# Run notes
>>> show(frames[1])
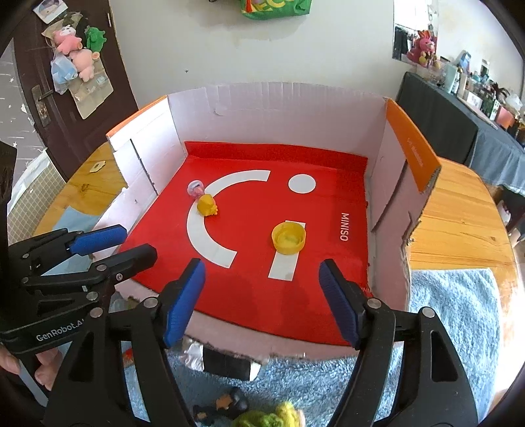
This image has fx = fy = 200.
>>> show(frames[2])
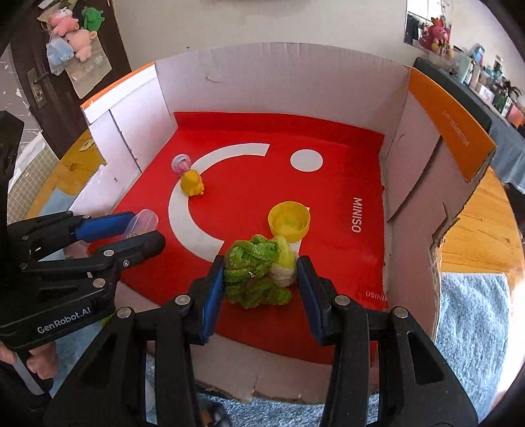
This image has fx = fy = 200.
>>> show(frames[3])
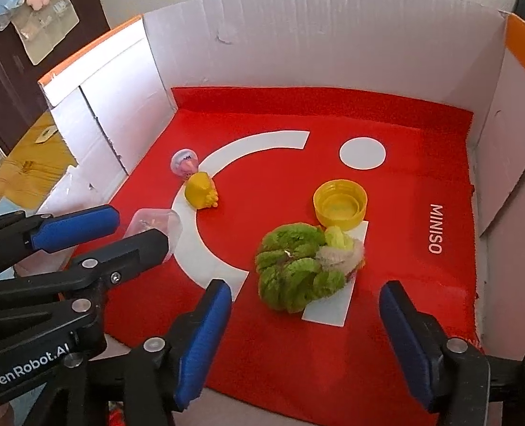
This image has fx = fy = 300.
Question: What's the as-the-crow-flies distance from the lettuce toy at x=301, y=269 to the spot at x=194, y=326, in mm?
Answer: 55 millimeters

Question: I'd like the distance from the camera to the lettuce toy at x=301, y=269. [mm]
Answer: 125 millimeters

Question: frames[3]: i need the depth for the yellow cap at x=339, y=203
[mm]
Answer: 164 millimeters

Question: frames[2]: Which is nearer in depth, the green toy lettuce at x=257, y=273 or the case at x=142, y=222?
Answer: The green toy lettuce

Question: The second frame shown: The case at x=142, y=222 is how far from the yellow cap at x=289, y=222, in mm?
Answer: 118 millimeters

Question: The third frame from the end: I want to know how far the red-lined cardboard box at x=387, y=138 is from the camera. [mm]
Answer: 169 millimeters

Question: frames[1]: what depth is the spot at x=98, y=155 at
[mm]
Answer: 401 millimeters

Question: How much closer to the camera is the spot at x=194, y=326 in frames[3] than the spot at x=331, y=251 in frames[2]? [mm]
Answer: 49 millimeters

